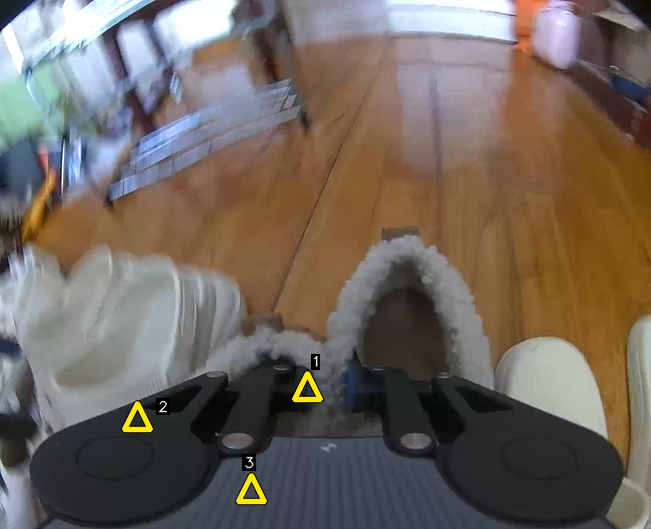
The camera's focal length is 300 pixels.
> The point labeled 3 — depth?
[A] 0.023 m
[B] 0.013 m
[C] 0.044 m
[C] 0.044 m
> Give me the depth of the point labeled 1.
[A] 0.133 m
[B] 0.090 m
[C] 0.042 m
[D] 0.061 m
[B] 0.090 m
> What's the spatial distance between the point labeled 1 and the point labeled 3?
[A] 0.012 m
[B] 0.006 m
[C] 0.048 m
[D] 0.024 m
[C] 0.048 m
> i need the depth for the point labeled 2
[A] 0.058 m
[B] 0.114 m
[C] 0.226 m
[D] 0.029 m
[A] 0.058 m
